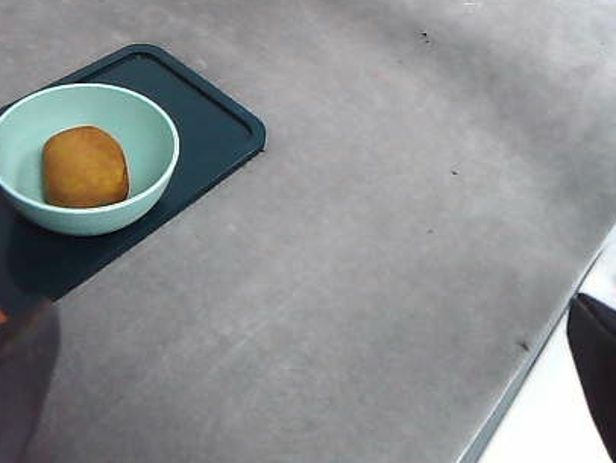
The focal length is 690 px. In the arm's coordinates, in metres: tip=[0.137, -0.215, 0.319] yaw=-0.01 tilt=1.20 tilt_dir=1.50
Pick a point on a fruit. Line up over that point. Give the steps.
Fruit: at (84, 167)
Going straight down, the gripper lands: below the image
Gap right in the image ≈ -0.122 m
Gap up in the image ≈ 0.264 m
Image right, in the arm's axes = (cos(yaw), sin(yaw)) = (cos(-0.01), sin(-0.01)) = (1.000, -0.010)
Image up, in the arm's axes = (-sin(yaw), cos(yaw)) = (0.010, 1.000)
Move = gap right · image right + gap up · image up = -0.122 · (1.000, -0.010) + 0.264 · (0.010, 1.000) = (-0.119, 0.265) m
Goal = tip + move = (0.137, -0.215) + (-0.119, 0.265) = (0.018, 0.050) m
Distance to move = √((-0.119)² + 0.265²) = 0.290 m
Lined up to begin with (within 0.02 m)? 0.290 ≥ 0.02, so no
